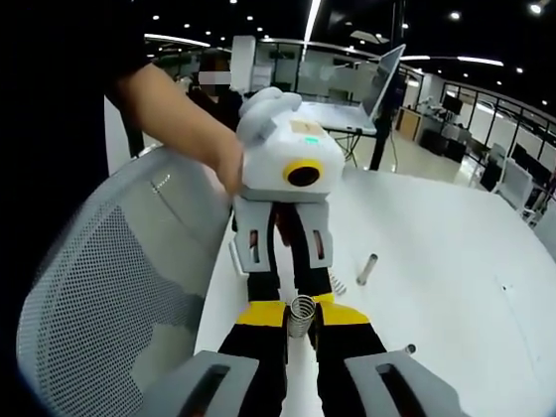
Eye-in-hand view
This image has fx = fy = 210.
- What depth does the camera see the surface at <267, 159> at? I need it in cm. Just the number.
= 13
- Would you say the surface at <239, 63> lies more than 200 centimeters from where the camera is? Return a boolean.
= true
- Tell me the distance from the viewpoint to the surface at <380, 306>. I need it in cm. Just the number.
= 25
- Depth reading at the surface at <461, 131>? I need it in cm. Just the number.
= 338
- What's the z-distance of the surface at <206, 277> from the camera? I need it in cm. Just the number.
= 30
